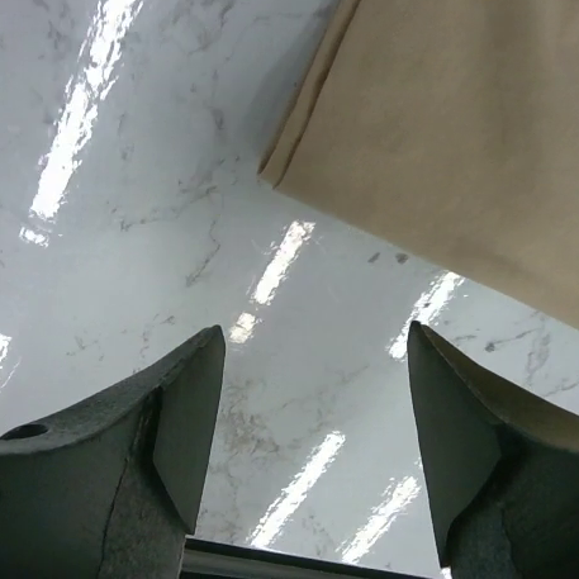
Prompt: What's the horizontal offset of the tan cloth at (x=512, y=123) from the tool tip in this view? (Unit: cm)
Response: Right: 7.4 centimetres.

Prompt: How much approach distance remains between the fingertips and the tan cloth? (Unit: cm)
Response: 8.0 centimetres.

